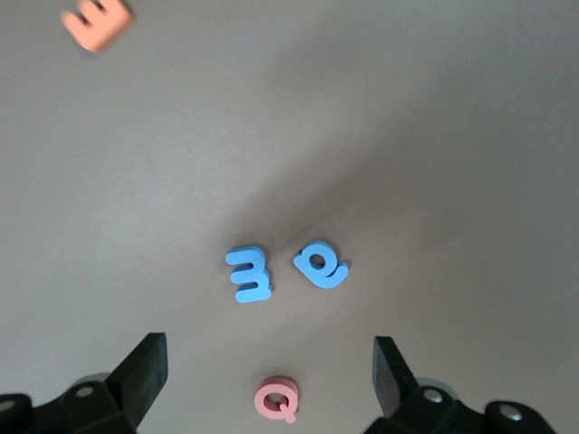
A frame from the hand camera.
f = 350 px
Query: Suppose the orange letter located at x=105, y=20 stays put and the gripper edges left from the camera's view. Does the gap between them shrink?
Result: yes
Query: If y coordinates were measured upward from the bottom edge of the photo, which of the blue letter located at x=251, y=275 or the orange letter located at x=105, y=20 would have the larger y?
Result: the orange letter
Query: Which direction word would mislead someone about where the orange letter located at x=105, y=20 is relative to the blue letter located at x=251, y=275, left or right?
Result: right
